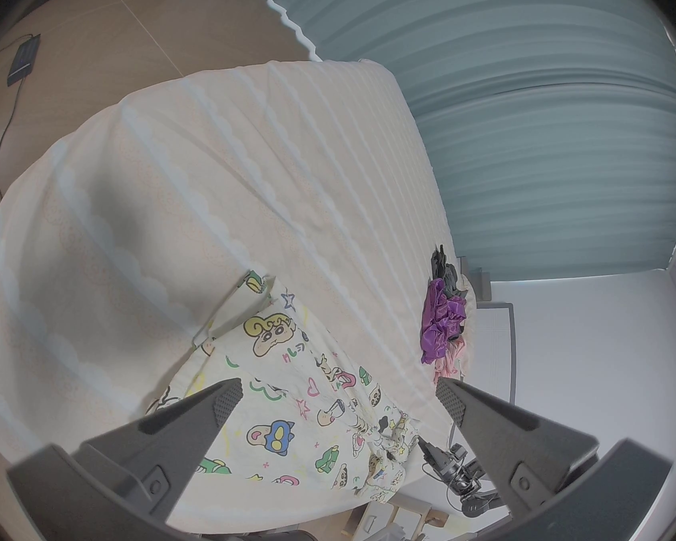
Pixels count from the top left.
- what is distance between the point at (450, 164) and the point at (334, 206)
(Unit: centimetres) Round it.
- Looks like 138cm.
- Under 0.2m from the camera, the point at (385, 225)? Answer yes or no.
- no
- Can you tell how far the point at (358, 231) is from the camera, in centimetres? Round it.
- Somewhere near 35cm.
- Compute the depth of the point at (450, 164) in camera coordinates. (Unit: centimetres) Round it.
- Approximately 125cm.
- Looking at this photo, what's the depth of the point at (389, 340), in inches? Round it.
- 16in or so.
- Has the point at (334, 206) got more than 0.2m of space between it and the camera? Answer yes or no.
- yes
